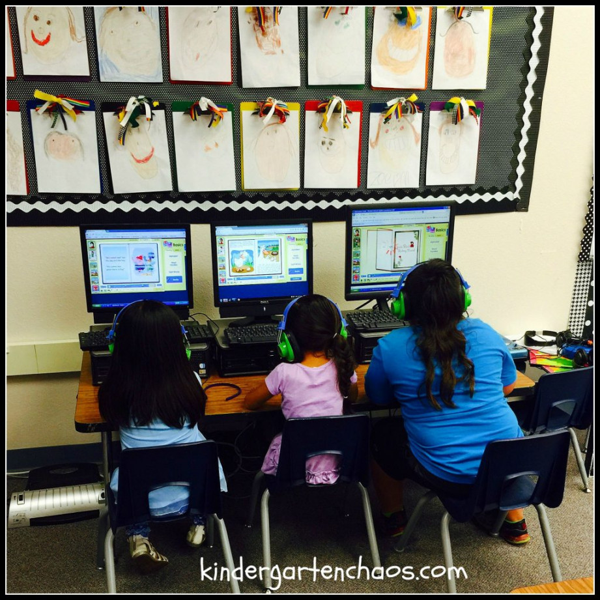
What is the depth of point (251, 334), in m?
2.16
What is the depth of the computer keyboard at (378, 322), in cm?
228.3
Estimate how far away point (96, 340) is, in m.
2.02
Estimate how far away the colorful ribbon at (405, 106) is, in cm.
250.4
